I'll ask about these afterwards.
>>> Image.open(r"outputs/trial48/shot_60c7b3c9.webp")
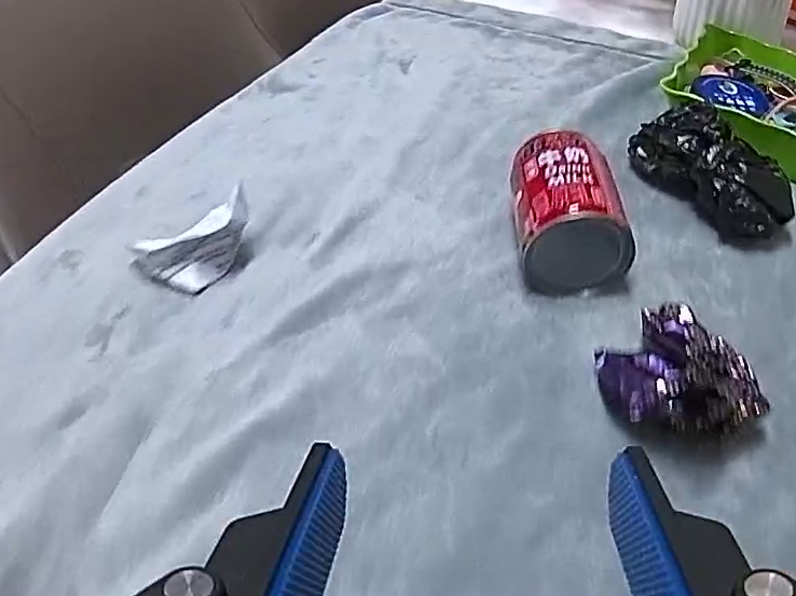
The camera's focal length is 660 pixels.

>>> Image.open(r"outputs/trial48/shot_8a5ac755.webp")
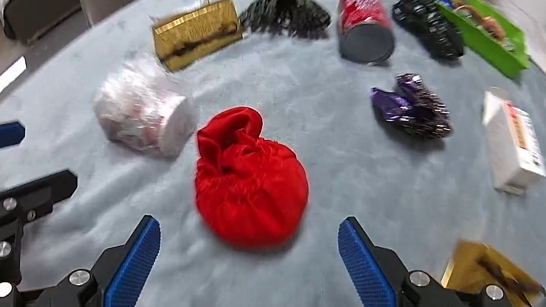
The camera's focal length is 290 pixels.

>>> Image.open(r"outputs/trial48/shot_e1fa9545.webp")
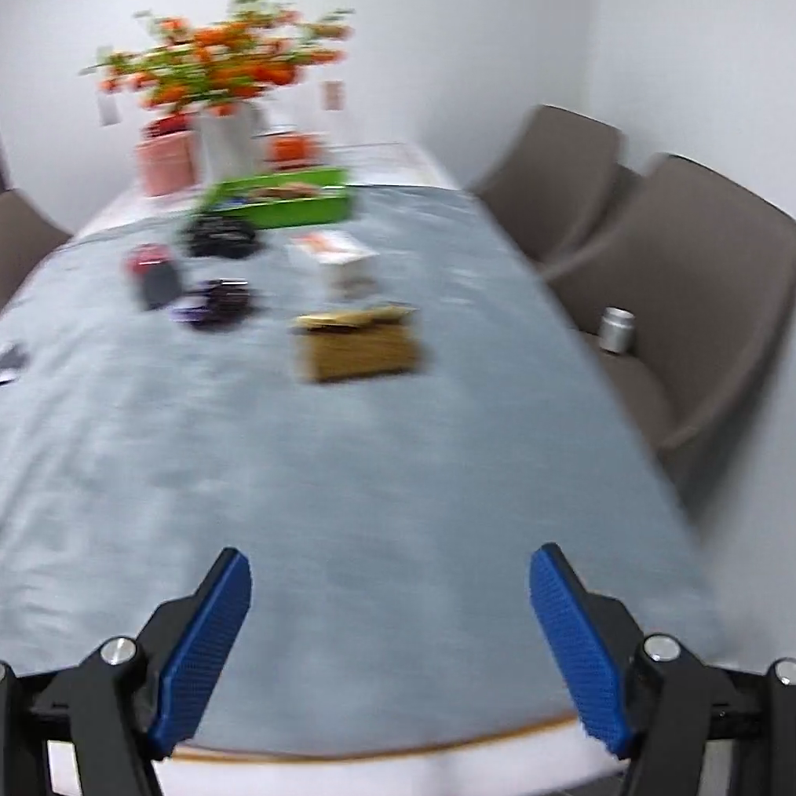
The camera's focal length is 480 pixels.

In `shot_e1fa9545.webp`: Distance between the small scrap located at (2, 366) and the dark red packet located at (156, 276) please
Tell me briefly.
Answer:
About 0.236 metres, straight-line.
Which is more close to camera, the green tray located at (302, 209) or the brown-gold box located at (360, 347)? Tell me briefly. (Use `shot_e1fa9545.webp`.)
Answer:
I'd say the brown-gold box.
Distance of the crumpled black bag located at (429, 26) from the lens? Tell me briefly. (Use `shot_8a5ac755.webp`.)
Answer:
Depth: 0.298 metres.
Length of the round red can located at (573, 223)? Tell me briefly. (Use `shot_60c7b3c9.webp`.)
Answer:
That's around 0.098 metres.
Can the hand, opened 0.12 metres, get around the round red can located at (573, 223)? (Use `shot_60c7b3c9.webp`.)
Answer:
Yes.
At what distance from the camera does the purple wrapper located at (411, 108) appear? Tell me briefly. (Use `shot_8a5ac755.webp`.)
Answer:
I'd estimate 0.233 metres.
